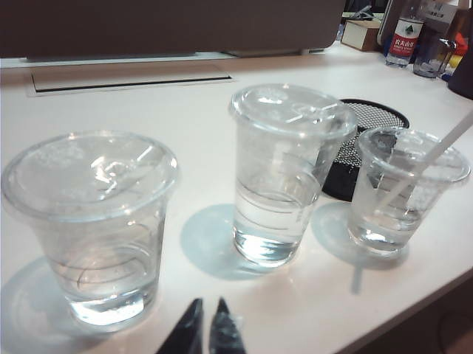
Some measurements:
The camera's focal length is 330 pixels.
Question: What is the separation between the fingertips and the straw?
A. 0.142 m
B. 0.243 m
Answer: B. 0.243 m

